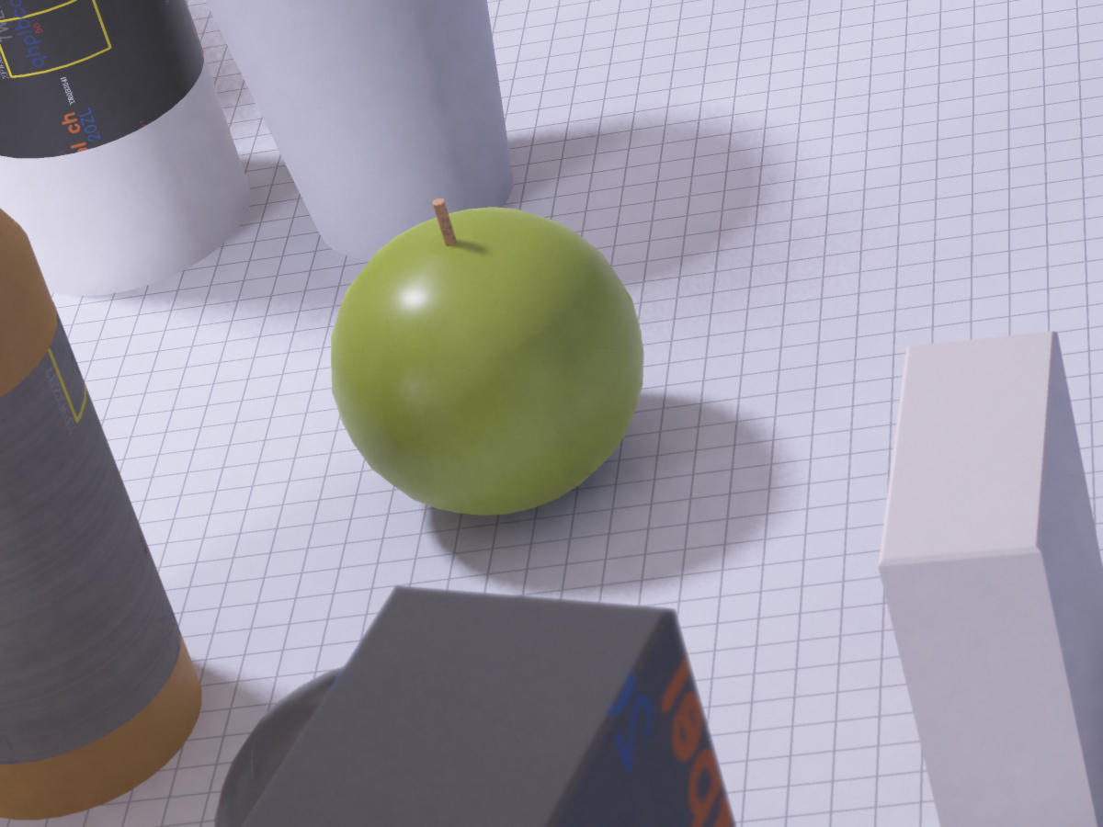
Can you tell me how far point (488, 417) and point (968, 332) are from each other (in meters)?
0.115

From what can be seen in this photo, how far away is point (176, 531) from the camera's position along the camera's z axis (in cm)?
78.2

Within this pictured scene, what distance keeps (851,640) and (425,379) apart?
0.100 meters

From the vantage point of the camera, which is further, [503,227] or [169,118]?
[169,118]

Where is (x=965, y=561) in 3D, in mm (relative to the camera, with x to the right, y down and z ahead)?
(69, 25, 600)

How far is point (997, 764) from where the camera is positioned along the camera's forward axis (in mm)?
626

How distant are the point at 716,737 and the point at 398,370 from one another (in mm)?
102

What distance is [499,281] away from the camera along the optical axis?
0.725 metres

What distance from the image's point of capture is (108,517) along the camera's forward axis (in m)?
0.693

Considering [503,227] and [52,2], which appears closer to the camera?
[503,227]

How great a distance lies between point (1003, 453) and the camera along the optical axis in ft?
2.030

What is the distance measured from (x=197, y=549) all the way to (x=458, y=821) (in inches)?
14.91

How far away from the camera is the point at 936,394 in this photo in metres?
0.637

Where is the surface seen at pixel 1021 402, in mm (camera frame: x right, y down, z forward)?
(82, -2, 629)

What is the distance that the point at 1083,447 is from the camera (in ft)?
2.396

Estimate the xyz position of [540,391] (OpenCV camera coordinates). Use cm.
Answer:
(-0.2, -0.4, 72.2)

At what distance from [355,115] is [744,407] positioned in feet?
0.396

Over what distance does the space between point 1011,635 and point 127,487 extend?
259 mm

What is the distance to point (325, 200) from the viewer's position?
845 mm

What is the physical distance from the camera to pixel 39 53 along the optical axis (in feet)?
2.723

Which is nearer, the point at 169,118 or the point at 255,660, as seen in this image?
the point at 255,660
